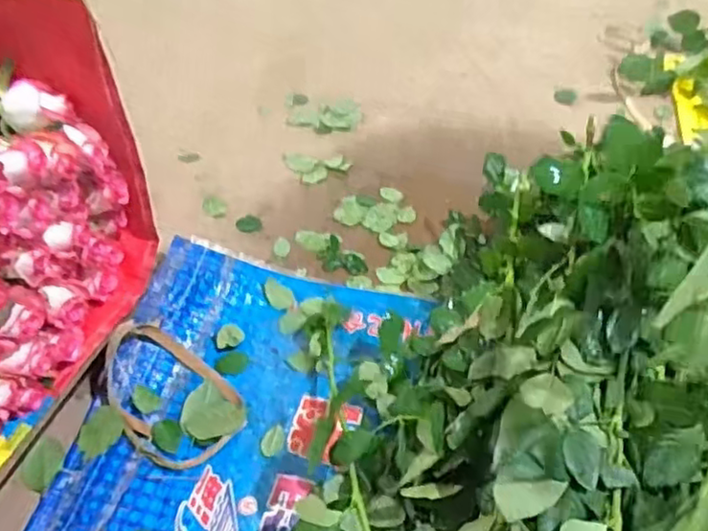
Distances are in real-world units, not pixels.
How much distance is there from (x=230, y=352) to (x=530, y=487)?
1.301 ft

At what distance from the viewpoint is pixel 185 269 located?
2.682ft

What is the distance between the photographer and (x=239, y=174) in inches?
41.26

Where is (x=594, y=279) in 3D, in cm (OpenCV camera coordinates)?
(21.3, 1.2, 58.6)

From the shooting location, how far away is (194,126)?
1.132m

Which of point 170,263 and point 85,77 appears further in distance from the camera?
point 170,263

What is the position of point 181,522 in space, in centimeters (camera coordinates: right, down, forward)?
(-16.8, 25.0, 64.9)

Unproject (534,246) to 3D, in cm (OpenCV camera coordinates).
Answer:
(18.7, -1.9, 68.7)

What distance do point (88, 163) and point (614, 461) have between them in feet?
1.744

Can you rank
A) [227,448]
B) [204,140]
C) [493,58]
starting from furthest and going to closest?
[493,58]
[204,140]
[227,448]

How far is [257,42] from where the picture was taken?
1.308 meters

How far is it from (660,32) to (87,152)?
111.4 centimetres

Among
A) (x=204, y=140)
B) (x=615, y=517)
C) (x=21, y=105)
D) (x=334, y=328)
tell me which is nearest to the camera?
(x=615, y=517)

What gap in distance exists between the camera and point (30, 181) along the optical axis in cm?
57.5

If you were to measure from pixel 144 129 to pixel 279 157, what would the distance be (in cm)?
24.0

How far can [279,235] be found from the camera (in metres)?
0.929

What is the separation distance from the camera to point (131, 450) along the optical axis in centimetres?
70.0

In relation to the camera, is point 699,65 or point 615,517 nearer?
point 615,517

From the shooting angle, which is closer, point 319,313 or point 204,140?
point 319,313

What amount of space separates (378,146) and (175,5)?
0.665 meters

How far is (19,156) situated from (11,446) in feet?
0.861

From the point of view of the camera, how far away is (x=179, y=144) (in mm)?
1099

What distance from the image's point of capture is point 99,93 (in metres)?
0.628
